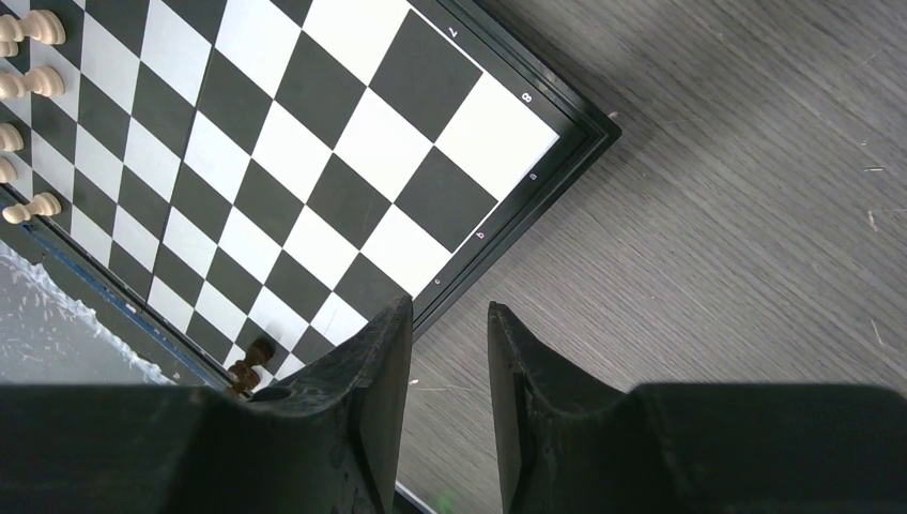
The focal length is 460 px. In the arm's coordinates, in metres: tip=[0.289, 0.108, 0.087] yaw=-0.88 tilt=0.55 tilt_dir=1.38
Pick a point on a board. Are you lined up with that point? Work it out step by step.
Board: at (294, 152)
Going straight down, the gripper lands at: (498, 241)
Gap right in the image ≈ -0.101 m
Gap up in the image ≈ 0.029 m
Image right, in the arm's axes = (cos(yaw), sin(yaw)) = (cos(-0.88), sin(-0.88)) = (0.637, -0.771)
Image up, in the arm's axes = (-sin(yaw), cos(yaw)) = (0.771, 0.637)
Move = gap right × image right + gap up × image up = -0.101 × (0.637, -0.771) + 0.029 × (0.771, 0.637) = (-0.042, 0.096) m
New position = tip + move = (0.289, 0.108) + (-0.042, 0.096) = (0.247, 0.204) m
Length of the move = √((-0.042)² + 0.096²) = 0.105 m
Lined up (within 0.02 m)? 0.105 ≥ 0.02, so no
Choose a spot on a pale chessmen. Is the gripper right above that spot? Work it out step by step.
Pale chessmen: at (39, 27)
Going straight down, the gripper lands at: (498, 241)
Gap right in the image ≈ -0.240 m
Gap up in the image ≈ 0.082 m
Image right, in the arm's axes = (cos(yaw), sin(yaw)) = (cos(-0.88), sin(-0.88)) = (0.637, -0.771)
Image up, in the arm's axes = (-sin(yaw), cos(yaw)) = (0.771, 0.637)
Move = gap right × image right + gap up × image up = -0.240 × (0.637, -0.771) + 0.082 × (0.771, 0.637) = (-0.090, 0.237) m
New position = tip + move = (0.289, 0.108) + (-0.090, 0.237) = (0.199, 0.345) m
Length of the move = √((-0.090)² + 0.237²) = 0.254 m
Lined up (within 0.02 m)? 0.254 ≥ 0.02, so no
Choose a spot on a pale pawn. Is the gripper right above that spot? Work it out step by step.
Pale pawn: at (42, 80)
Going straight down, the gripper lands at: (498, 241)
Gap right in the image ≈ -0.262 m
Gap up in the image ≈ 0.056 m
Image right, in the arm's axes = (cos(yaw), sin(yaw)) = (cos(-0.88), sin(-0.88)) = (0.637, -0.771)
Image up, in the arm's axes = (-sin(yaw), cos(yaw)) = (0.771, 0.637)
Move = gap right × image right + gap up × image up = -0.262 × (0.637, -0.771) + 0.056 × (0.771, 0.637) = (-0.124, 0.238) m
New position = tip + move = (0.289, 0.108) + (-0.124, 0.238) = (0.165, 0.346) m
Length of the move = √((-0.124)² + 0.238²) = 0.268 m
Lined up (within 0.02 m)? 0.268 ≥ 0.02, so no
